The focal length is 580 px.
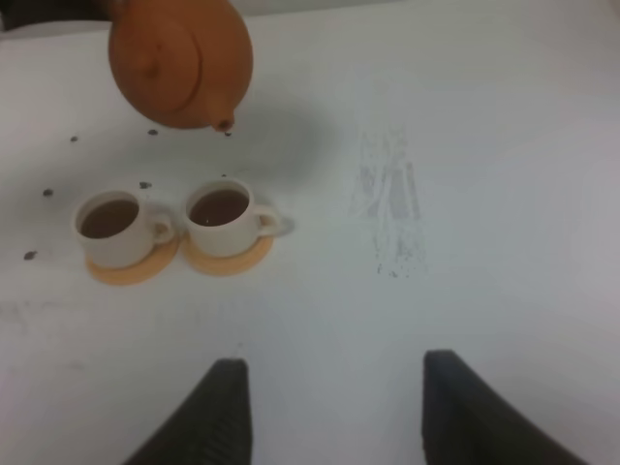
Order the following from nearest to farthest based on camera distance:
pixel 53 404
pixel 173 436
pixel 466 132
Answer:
pixel 173 436 → pixel 53 404 → pixel 466 132

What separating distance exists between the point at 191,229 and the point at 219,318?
0.161 feet

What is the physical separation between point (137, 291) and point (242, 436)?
0.219 meters

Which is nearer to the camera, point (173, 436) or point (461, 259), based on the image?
point (173, 436)

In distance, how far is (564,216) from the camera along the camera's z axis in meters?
0.318

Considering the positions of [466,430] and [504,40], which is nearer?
[466,430]

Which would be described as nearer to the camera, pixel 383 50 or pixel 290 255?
pixel 290 255

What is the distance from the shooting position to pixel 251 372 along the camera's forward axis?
10.64 inches

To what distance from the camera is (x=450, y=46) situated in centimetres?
44.8

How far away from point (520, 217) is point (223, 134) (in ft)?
0.657

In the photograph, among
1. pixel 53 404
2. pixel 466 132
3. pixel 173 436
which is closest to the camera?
pixel 173 436

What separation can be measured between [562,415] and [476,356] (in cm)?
4.1

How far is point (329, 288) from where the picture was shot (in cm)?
30.0

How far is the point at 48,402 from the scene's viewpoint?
27.1 centimetres

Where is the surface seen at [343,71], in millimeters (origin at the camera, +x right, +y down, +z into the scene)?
(27, -124, 440)

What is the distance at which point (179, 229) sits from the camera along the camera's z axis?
1.113 feet

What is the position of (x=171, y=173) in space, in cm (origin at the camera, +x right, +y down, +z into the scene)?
(-8.8, -4.0, 37.8)

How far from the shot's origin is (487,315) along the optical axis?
0.279 metres

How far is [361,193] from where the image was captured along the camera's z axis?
0.347m

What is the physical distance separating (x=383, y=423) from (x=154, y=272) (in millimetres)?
148

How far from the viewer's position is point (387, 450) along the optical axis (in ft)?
0.785

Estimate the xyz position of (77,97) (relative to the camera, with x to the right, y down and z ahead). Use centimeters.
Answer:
(-17.7, -10.6, 45.1)

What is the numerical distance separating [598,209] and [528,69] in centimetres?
14.2
